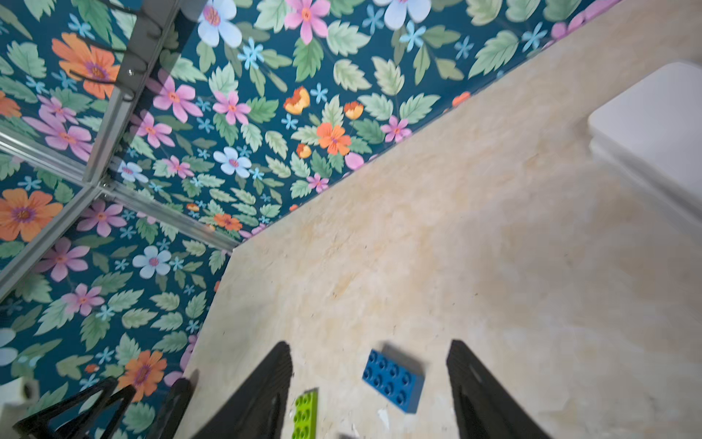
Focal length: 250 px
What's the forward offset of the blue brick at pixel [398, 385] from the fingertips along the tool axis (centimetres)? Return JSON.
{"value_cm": 8.8}
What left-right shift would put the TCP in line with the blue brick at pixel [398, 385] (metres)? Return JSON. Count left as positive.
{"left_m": -0.036}
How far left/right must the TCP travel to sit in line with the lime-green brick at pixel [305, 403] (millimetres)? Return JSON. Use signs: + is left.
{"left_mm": 76}
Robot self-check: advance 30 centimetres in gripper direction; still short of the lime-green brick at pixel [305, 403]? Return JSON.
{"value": false}
